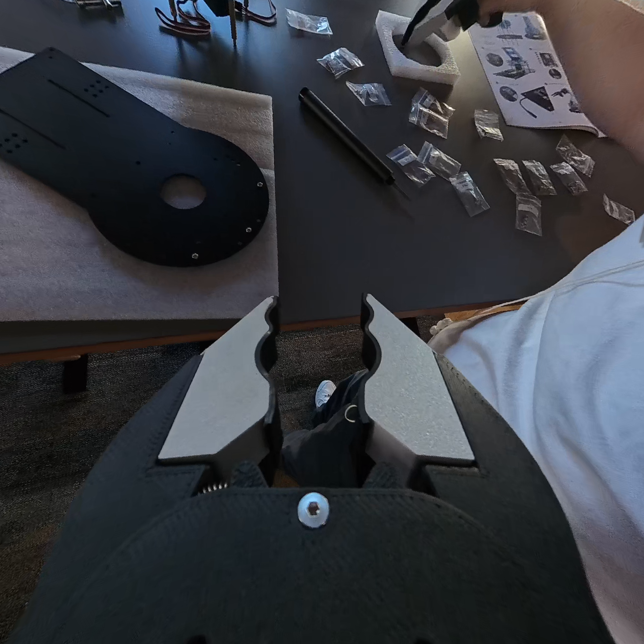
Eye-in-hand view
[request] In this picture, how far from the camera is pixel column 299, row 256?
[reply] 11.1 inches.
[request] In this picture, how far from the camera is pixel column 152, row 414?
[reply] 2.9 inches.
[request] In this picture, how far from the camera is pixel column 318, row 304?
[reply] 10.6 inches.
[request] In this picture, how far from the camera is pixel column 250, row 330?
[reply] 4.1 inches.
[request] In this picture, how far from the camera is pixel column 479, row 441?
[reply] 2.6 inches.
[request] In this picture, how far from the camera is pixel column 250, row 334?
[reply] 4.1 inches.
